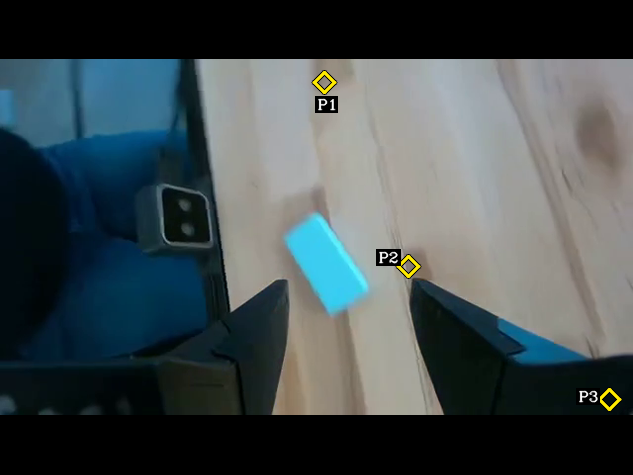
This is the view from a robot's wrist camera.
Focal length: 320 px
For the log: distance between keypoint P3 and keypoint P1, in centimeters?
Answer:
That's roughly 23.7 cm.
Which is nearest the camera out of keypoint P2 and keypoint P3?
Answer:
Keypoint P3 is the nearer one.
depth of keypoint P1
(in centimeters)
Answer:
The depth is 23.2 cm.
